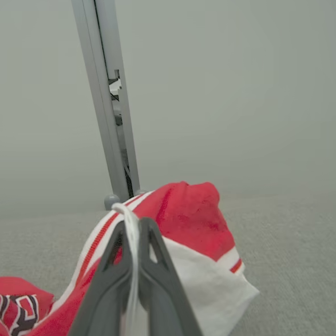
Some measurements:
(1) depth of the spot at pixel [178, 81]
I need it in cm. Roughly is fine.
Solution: 52
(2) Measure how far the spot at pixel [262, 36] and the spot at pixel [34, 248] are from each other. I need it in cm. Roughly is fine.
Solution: 48
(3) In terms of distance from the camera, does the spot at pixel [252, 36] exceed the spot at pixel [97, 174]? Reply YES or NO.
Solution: NO
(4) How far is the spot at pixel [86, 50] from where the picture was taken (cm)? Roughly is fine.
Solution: 48
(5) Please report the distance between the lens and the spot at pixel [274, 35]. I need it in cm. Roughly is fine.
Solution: 50
